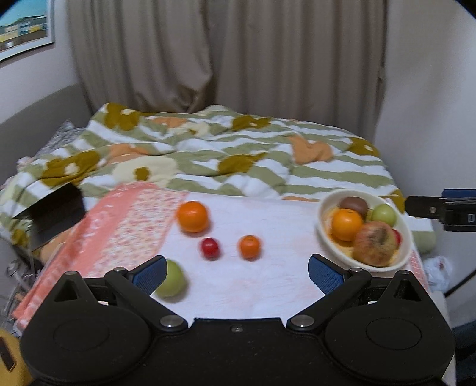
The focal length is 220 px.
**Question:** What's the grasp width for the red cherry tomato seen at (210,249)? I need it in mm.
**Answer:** around 27 mm

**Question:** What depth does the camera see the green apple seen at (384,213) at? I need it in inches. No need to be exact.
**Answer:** around 13 in

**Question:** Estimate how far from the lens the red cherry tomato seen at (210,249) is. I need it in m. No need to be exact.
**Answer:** around 0.33 m

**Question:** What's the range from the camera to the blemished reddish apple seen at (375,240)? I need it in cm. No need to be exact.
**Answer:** around 27 cm

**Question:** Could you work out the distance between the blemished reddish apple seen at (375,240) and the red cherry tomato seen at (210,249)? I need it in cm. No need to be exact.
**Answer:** around 24 cm

